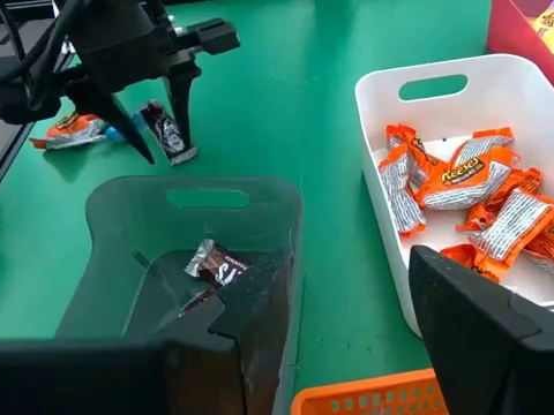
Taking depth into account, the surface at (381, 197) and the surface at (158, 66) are 18 cm apart.
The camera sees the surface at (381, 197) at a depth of 25 cm.
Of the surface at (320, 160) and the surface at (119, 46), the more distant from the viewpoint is the surface at (320, 160).
